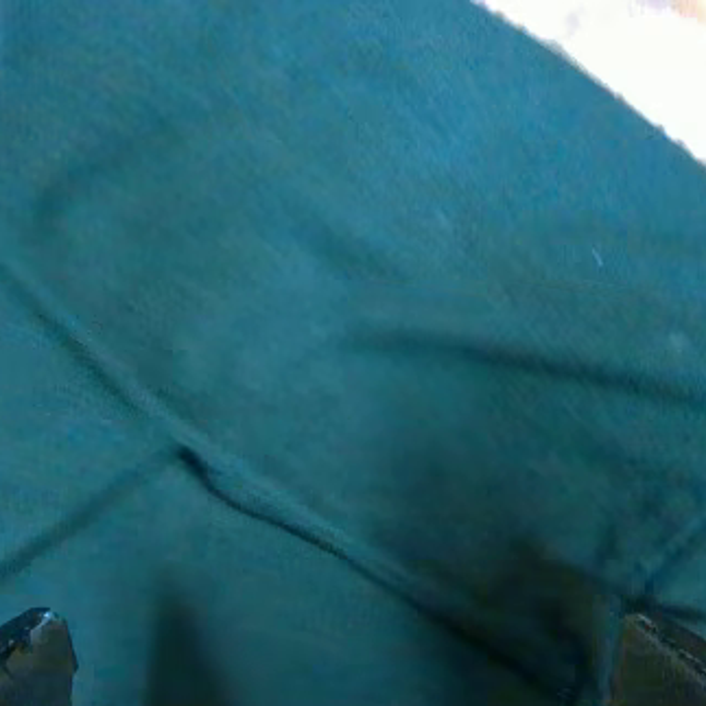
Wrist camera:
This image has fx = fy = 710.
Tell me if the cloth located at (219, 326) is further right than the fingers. No
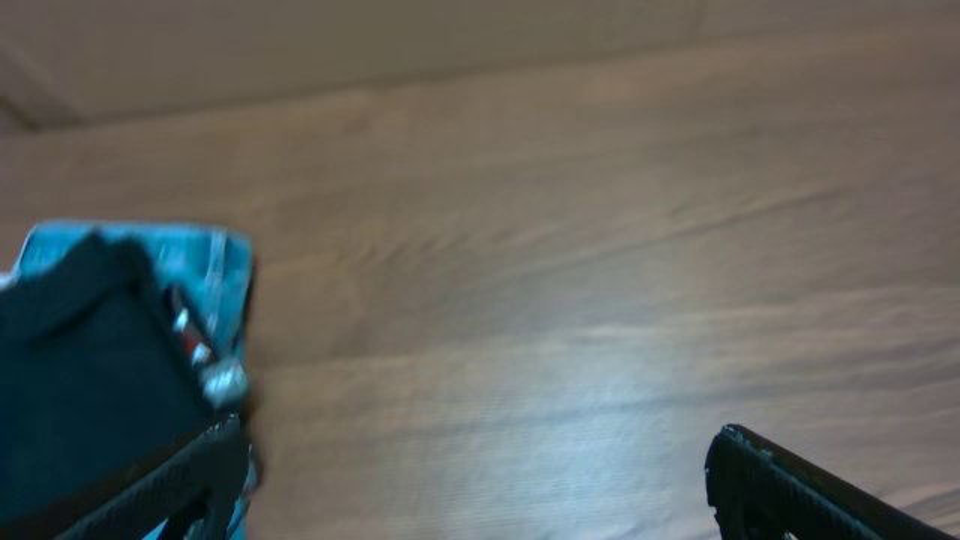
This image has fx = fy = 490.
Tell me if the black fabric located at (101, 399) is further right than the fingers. No
